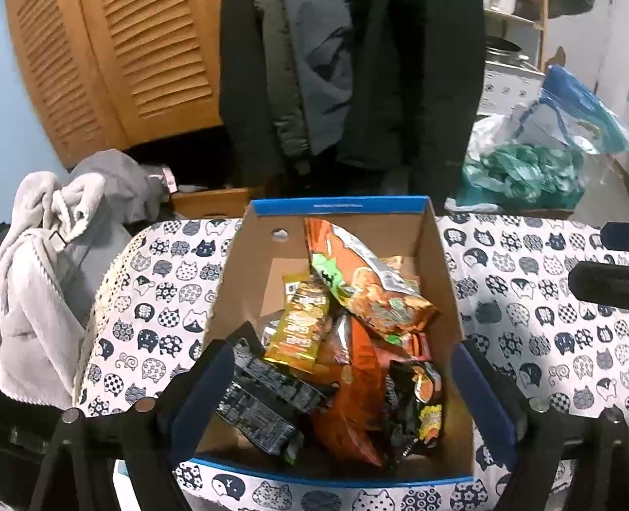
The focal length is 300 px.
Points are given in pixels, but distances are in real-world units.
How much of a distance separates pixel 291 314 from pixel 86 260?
1.269ft

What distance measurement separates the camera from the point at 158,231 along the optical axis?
0.517 meters

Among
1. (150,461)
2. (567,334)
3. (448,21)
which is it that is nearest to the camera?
(150,461)

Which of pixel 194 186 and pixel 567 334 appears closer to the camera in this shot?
pixel 567 334

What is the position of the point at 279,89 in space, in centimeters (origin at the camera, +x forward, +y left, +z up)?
(50.4, 7.3, 31.6)

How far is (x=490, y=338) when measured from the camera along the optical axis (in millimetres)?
303

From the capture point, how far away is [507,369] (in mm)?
274

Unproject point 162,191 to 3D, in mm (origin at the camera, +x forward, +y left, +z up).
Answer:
(757, 435, 181)

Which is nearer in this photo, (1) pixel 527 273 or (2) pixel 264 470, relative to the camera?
(2) pixel 264 470

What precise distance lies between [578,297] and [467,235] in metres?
0.335

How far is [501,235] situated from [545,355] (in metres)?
0.203

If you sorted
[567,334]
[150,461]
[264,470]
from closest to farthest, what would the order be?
[150,461]
[264,470]
[567,334]

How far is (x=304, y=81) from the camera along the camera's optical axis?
490 mm

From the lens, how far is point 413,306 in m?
0.215

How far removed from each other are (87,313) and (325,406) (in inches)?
16.67

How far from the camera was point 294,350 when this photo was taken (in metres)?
0.241

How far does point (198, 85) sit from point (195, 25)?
153 millimetres

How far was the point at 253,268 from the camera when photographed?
379mm

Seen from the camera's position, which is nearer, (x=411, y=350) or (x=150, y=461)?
(x=150, y=461)

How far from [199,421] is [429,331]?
291 mm

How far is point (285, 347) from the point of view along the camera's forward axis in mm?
242

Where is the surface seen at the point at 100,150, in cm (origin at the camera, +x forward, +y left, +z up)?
(71.5, 67.6, 32.4)

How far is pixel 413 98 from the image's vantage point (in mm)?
478
